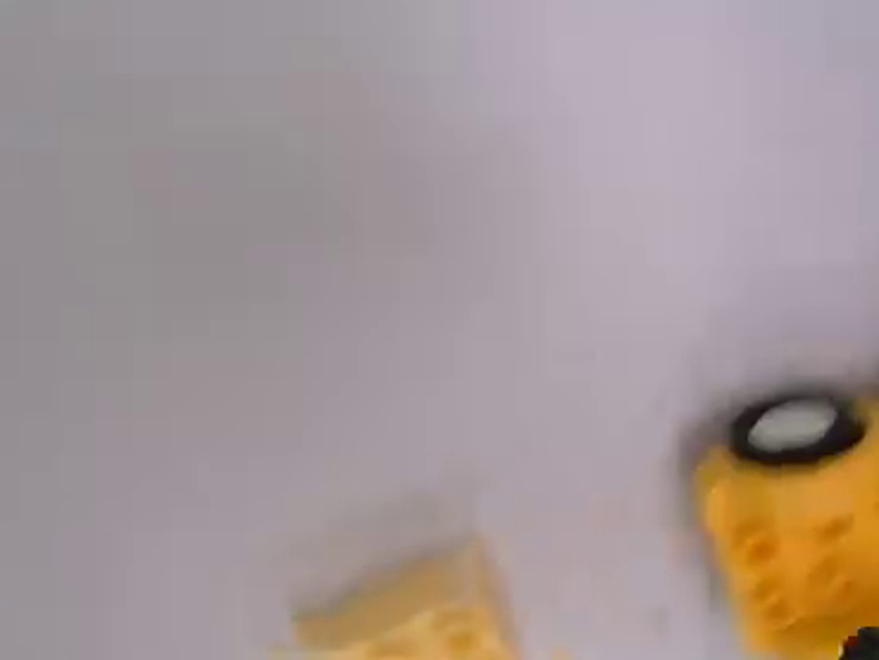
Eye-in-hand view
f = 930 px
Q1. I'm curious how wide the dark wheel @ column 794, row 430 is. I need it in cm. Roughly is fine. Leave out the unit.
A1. 3

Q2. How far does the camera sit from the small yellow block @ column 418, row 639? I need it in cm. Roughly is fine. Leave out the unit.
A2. 21

